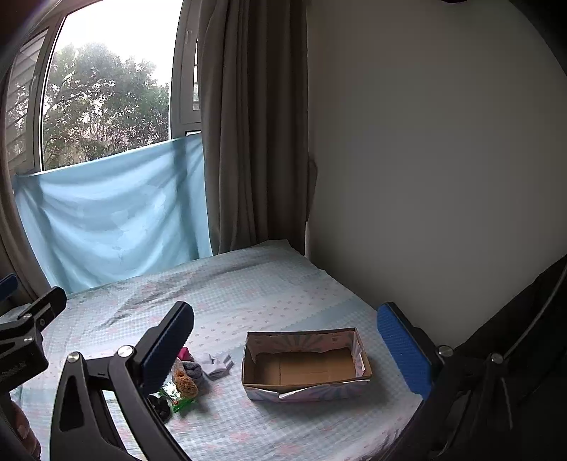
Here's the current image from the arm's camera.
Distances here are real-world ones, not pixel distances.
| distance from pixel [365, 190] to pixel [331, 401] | 30 in. |
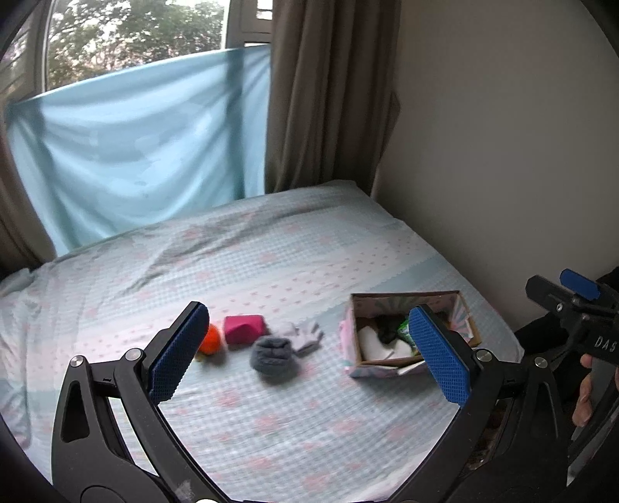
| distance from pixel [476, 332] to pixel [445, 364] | 21 in. |
